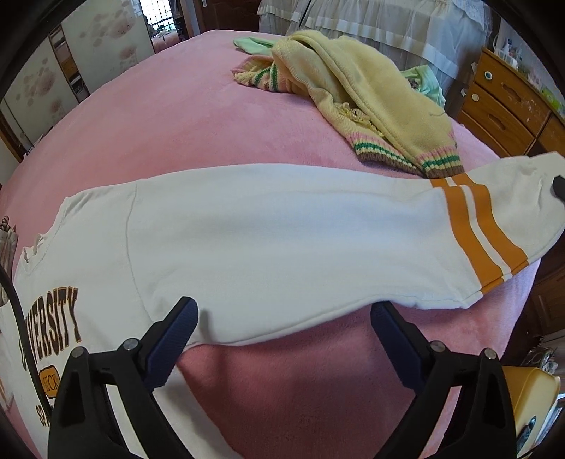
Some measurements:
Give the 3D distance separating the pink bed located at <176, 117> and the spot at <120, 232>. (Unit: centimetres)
20.9 centimetres.
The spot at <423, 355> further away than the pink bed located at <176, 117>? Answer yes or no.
No.
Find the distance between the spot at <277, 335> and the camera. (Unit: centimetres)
12.7 centimetres.
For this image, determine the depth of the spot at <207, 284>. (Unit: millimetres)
144 millimetres.
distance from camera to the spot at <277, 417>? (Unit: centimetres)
10.9 centimetres.
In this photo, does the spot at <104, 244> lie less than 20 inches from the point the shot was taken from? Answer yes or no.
Yes.
